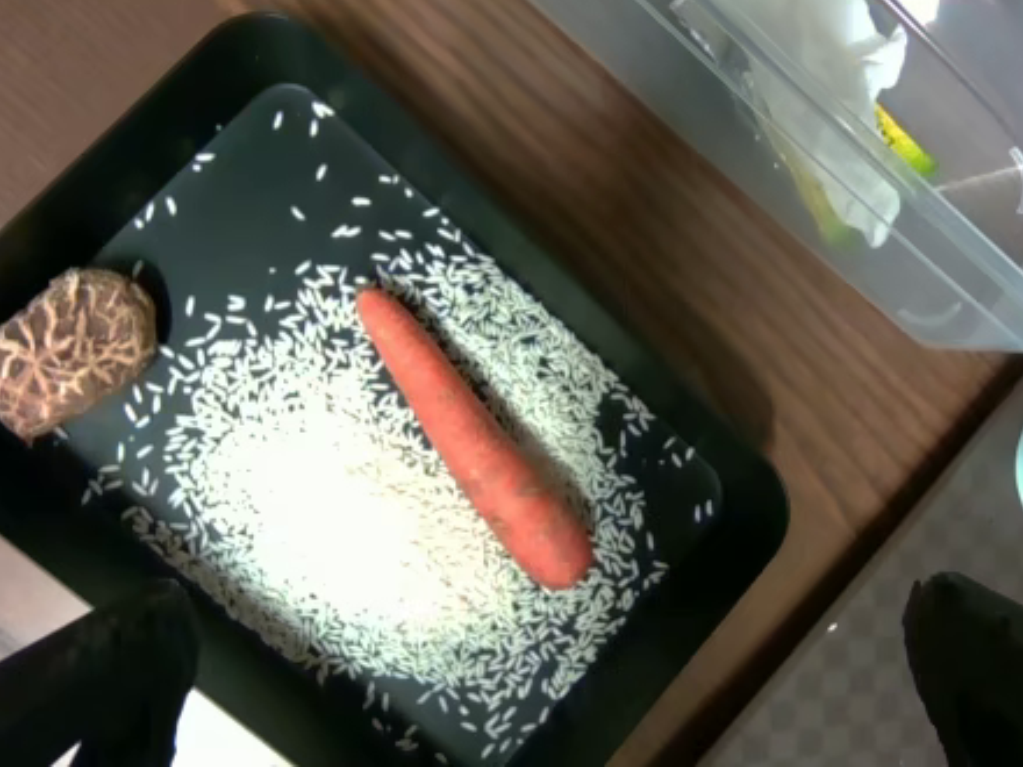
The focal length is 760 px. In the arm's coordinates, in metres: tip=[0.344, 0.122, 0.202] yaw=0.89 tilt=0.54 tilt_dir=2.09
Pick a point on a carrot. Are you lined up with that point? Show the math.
Carrot: pixel (519, 503)
Spot straight below the gripper: (439, 460)
Offset right in the picture ≈ 0.029 m
Offset up in the picture ≈ -0.015 m
Picture right, in the arm's axes = (cos(yaw), sin(yaw)) = (cos(0.89), sin(0.89)) = (0.629, 0.777)
Picture up, in the arm's axes = (-sin(yaw), cos(yaw)) = (-0.777, 0.629)
Move = offset right · picture right + offset up · picture up = 0.029 · (0.629, 0.777) + (-0.015) · (-0.777, 0.629) = (0.030, 0.013) m
New position = tip + move = (0.344, 0.122) + (0.030, 0.013) = (0.374, 0.135) m
Distance to move = √(0.030² + 0.013²) = 0.033 m
Lined up (within 0.02 m)? 0.033 ≥ 0.02, so no
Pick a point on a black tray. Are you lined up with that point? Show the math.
Black tray: pixel (19, 486)
Spot straight below the gripper: (439, 460)
Offset right in the picture ≈ -0.146 m
Offset up in the picture ≈ -0.010 m
Picture right, in the arm's axes = (cos(yaw), sin(yaw)) = (cos(0.89), sin(0.89)) = (0.629, 0.777)
Picture up, in the arm's axes = (-sin(yaw), cos(yaw)) = (-0.777, 0.629)
Move = offset right · picture right + offset up · picture up = -0.146 · (0.629, 0.777) + (-0.010) · (-0.777, 0.629) = (-0.084, -0.120) m
New position = tip + move = (0.344, 0.122) + (-0.084, -0.120) = (0.260, 0.002) m
Distance to move = √((-0.084)² + (-0.120)²) = 0.146 m
Lined up (within 0.02 m)? 0.146 ≥ 0.02, so no
